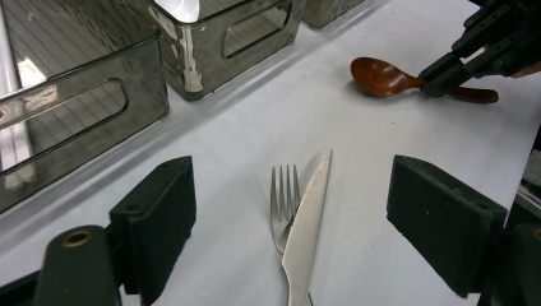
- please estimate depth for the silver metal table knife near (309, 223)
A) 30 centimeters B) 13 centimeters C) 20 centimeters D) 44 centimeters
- C)
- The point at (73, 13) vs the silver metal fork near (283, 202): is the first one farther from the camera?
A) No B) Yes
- B)
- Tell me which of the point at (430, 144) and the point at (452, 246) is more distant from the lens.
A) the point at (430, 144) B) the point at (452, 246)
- A)
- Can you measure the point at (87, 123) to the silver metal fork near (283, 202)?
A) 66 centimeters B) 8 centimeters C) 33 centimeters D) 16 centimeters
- D)
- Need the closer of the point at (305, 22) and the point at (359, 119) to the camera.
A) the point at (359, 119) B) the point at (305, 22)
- A)
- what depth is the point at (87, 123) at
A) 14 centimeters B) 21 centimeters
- B)
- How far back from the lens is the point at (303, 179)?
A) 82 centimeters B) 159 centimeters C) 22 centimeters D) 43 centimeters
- C)
